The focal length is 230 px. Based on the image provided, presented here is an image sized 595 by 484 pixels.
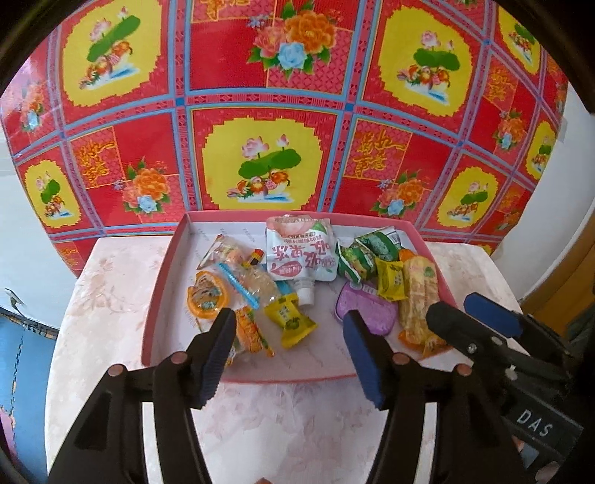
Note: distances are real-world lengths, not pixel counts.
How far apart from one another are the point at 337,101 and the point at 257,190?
4.69 inches

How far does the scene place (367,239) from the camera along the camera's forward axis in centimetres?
24.7

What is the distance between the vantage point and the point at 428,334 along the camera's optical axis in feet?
0.576

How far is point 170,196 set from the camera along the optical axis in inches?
8.46

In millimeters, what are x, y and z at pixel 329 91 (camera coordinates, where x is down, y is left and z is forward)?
(-137, -35, 154)

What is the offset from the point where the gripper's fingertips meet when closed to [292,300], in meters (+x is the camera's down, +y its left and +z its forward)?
(0.006, -0.004, 0.065)

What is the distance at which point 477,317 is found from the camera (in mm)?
129

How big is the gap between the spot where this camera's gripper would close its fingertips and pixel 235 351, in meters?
0.054

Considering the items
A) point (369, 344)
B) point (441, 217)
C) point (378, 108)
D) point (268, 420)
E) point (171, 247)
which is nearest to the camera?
point (369, 344)

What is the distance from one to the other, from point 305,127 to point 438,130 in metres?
0.147

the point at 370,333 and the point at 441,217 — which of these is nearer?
the point at 370,333

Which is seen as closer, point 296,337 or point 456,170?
point 296,337

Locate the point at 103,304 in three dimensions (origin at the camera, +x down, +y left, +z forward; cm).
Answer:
(5.2, 19.0, 17.3)

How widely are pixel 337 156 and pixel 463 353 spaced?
194 millimetres

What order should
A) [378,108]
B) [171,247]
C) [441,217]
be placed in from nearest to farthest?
[378,108]
[171,247]
[441,217]

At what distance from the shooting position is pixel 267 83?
0.146 meters

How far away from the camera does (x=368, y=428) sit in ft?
0.436

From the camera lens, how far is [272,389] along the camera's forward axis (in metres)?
0.153

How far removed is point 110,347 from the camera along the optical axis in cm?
14.8

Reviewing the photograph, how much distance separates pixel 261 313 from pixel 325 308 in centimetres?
5.9

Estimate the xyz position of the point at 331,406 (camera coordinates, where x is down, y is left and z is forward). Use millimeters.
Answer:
(119, -34, 146)

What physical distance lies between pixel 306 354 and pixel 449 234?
0.989ft

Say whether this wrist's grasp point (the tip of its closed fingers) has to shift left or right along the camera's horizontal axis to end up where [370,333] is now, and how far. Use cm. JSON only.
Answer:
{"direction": "right", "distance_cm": 3.7}

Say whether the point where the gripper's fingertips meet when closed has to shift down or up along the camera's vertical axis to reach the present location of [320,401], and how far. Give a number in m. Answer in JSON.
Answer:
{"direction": "down", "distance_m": 0.080}

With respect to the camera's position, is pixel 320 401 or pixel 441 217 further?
pixel 441 217

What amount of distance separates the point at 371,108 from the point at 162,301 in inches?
9.95

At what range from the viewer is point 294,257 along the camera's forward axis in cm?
20.9
